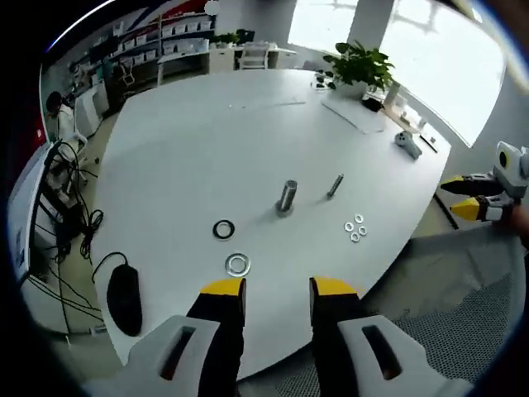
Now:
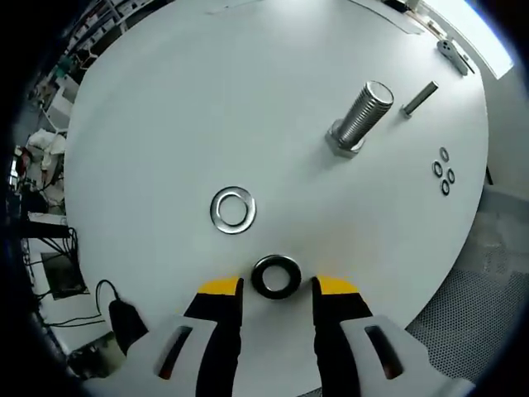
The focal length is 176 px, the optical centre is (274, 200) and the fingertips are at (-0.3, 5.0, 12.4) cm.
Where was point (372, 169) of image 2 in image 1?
[297, 223]
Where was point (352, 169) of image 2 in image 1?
[285, 222]
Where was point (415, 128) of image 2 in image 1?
[335, 204]
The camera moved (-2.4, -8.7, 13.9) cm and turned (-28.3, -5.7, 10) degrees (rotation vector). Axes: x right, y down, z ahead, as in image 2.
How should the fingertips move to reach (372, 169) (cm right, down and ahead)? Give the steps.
Same point in image 1: (297, 223)
Lens distortion: too large to triangulate
Estimated depth: about 13.3 cm
Right of the camera: about 8.4 cm
Down from the camera: about -2.7 cm
Offset = (right, down, depth) - fingertips = (8.4, -2.7, 13.3) - (-0.3, 5.0, 12.4) = (8.7, -7.7, 0.9) cm
Would closing now pinch that exact spot? no
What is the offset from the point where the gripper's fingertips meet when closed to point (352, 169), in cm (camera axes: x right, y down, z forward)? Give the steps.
Same point in image 1: (285, 222)
Lens distortion: too large to triangulate
Estimated depth: about 13.3 cm
Right of the camera: about 6.4 cm
Down from the camera: about -2.6 cm
Offset = (right, down, depth) - fingertips = (6.4, -2.6, 13.3) - (-0.3, 5.0, 12.4) = (6.7, -7.6, 0.9) cm
Would closing now pinch that exact spot? no
